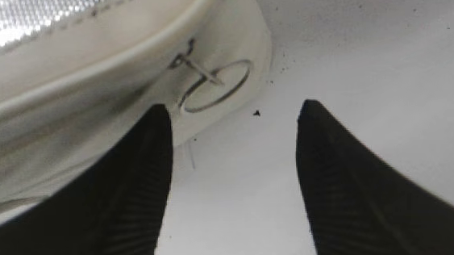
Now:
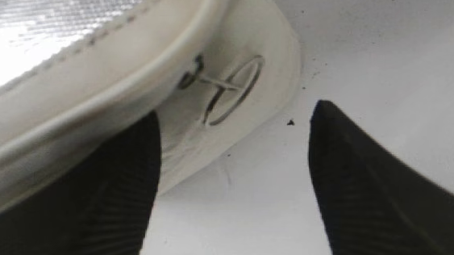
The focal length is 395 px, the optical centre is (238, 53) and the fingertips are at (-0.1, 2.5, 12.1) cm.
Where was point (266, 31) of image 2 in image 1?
[246, 23]
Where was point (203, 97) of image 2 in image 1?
[185, 81]
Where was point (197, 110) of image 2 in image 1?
[176, 93]
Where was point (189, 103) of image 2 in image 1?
[172, 84]
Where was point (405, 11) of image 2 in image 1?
[370, 18]
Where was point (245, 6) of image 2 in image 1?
out of view
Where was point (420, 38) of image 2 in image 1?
[382, 44]
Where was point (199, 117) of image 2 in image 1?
[177, 99]
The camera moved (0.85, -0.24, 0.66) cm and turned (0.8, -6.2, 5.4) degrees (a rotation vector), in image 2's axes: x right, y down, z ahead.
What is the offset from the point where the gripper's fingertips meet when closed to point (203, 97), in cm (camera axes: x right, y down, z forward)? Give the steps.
Match in image 1: (185, 81)
Lens distortion: small
Corrected for the turn = (185, 81) rotated by (-0.8, 6.2, -5.4) degrees = (231, 89)
Shift in x = 231 − 203 = 28 px
Pixels from centre = 231 − 238 = -7 px
Depth = (focal length × move right − pixels from centre × move ahead) ÷ shift = (395 × 0.85 − (-7) × 0.66) ÷ 28 = (335.75 − (-4.62)) ÷ 28 = 340.37 ÷ 28 = 12.2 cm
Right of the camera = (x − centre x) × depth ÷ focal length = (203 − 238) × 12.2 ÷ 395 = -1.1 cm
Down from the camera = (y − centre y) × depth ÷ focal length = (97 − 53) × 12.2 ÷ 395 = 1.4 cm
Offset = (right, down, depth) − fingertips = (-1.1, 1.4, 12.2) − (-0.1, 2.5, 12.1) = (-1.0, -1.1, 0.1) cm
Would the fingertips close on that exact spot? maybe
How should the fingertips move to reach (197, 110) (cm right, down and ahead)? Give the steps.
Match in image 1: (176, 93)
Lens distortion: small
Corrected for the turn = (176, 93) rotated by (-0.8, 6.2, -5.4) degrees = (223, 102)
Shift in x = 223 − 197 = 26 px
Pixels from centre = 223 − 238 = -15 px
Depth = (focal length × move right − pixels from centre × move ahead) ÷ shift = (395 × 0.85 − (-15) × 0.66) ÷ 26 = (335.75 − (-9.9)) ÷ 26 = 345.65 ÷ 26 = 13.3 cm
Right of the camera = (x − centre x) × depth ÷ focal length = (197 − 238) × 13.3 ÷ 395 = -1.4 cm
Down from the camera = (y − centre y) × depth ÷ focal length = (110 − 53) × 13.3 ÷ 395 = 1.9 cm
Offset = (right, down, depth) − fingertips = (-1.4, 1.9, 13.3) − (-0.1, 2.5, 12.1) = (-1.3, -0.6, 1.2) cm
Would the fingertips close on that exact spot? maybe
